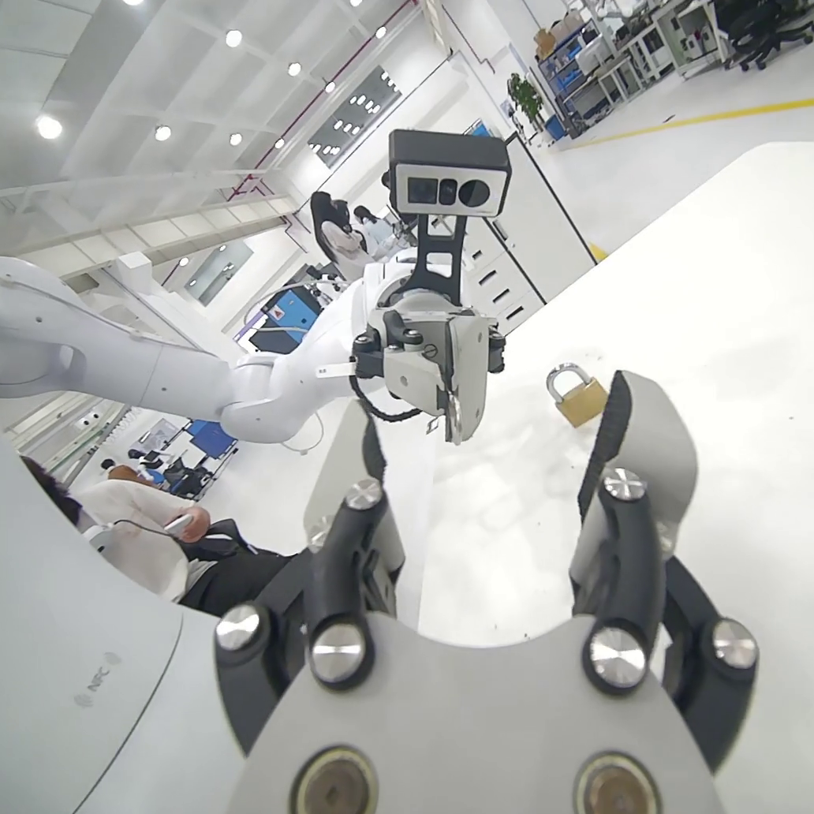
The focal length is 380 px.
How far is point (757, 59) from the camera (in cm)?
304.7
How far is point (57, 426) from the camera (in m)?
4.18
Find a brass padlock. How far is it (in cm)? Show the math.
Pixel: (588, 400)
Edge pixels: (556, 408), (592, 378)
Size in pixels = √((592 − 556)² + (408 − 378)²) = 47 px
Real size ≈ 4.2 cm
Distance = focal length × real size ÷ size in pixels = 380 × 4.2 ÷ 47 = 34.0 cm
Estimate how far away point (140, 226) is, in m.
4.84
